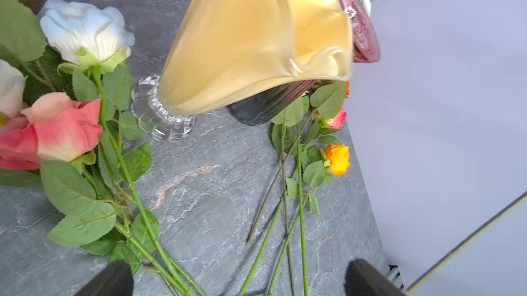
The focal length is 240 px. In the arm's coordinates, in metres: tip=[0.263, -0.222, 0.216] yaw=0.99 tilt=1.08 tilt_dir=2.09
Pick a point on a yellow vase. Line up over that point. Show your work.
Yellow vase: at (265, 31)
Spot straight below the gripper: (103, 262)
Gap right in the picture ≈ 0.011 m
Gap up in the picture ≈ 0.117 m
Picture right, in the arm's axes = (cos(yaw), sin(yaw)) = (cos(0.99), sin(0.99)) = (0.549, 0.836)
Picture up, in the arm's axes = (-sin(yaw), cos(yaw)) = (-0.836, 0.549)
Move = gap right * picture right + gap up * picture up = 0.011 * (0.549, 0.836) + 0.117 * (-0.836, 0.549) = (-0.092, 0.073) m
New position = tip + move = (0.263, -0.222) + (-0.092, 0.073) = (0.171, -0.149) m
Distance to move = sqrt((-0.092)^2 + 0.073^2) = 0.117 m
Lined up already (within 0.02 m)? 0.117 >= 0.02, so no
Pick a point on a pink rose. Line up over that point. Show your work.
Pink rose: at (57, 132)
Spot straight below the gripper: (103, 262)
Gap right in the picture ≈ -0.068 m
Gap up in the picture ≈ 0.089 m
Picture right, in the arm's axes = (cos(yaw), sin(yaw)) = (cos(0.99), sin(0.99)) = (0.549, 0.836)
Picture up, in the arm's axes = (-sin(yaw), cos(yaw)) = (-0.836, 0.549)
Move = gap right * picture right + gap up * picture up = -0.068 * (0.549, 0.836) + 0.089 * (-0.836, 0.549) = (-0.112, -0.008) m
New position = tip + move = (0.263, -0.222) + (-0.112, -0.008) = (0.151, -0.230) m
Distance to move = sqrt((-0.112)^2 + (-0.008)^2) = 0.112 m
Lined up already (within 0.02 m)? 0.112 >= 0.02, so no
